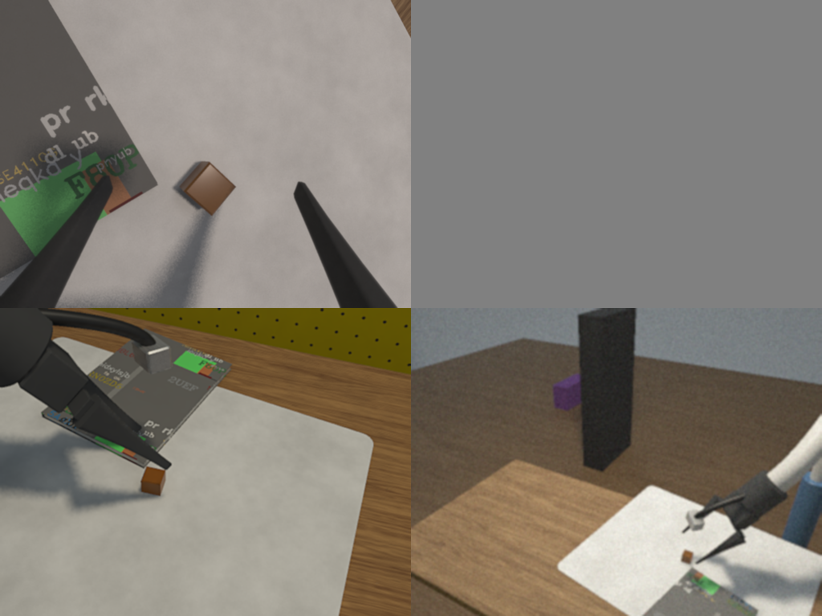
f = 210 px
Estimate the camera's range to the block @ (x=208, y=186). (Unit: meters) 0.131 meters.
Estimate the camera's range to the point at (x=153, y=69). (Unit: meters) 0.147 meters.
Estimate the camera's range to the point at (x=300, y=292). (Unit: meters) 0.173 meters.
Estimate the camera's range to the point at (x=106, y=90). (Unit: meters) 0.140 meters.
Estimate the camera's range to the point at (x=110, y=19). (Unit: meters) 0.141 meters.
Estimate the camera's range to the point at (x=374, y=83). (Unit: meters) 0.194 meters.
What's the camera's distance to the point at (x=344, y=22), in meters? 0.187 meters.
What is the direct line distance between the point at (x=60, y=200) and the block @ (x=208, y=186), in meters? 0.086 meters.
